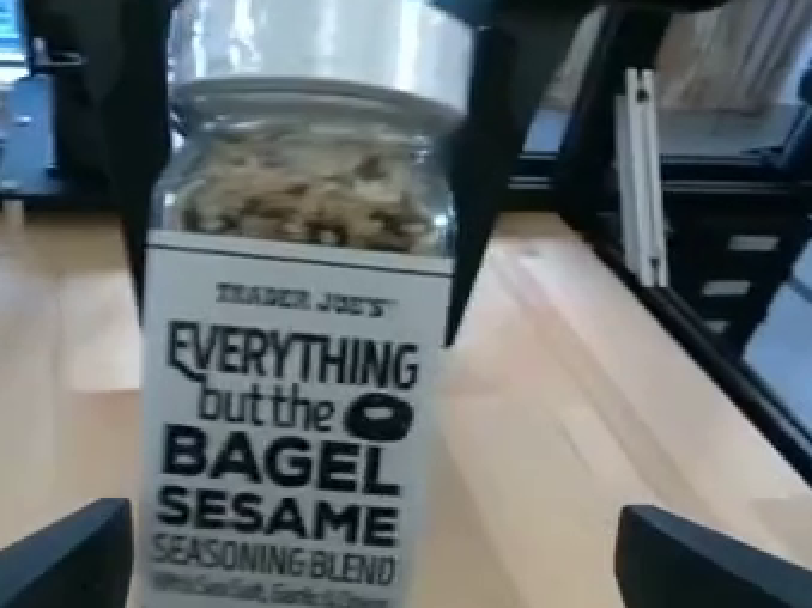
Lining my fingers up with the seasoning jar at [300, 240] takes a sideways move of 1 centimetre left.
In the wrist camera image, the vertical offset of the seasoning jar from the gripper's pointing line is 4 centimetres up.
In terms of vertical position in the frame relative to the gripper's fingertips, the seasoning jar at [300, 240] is further up.
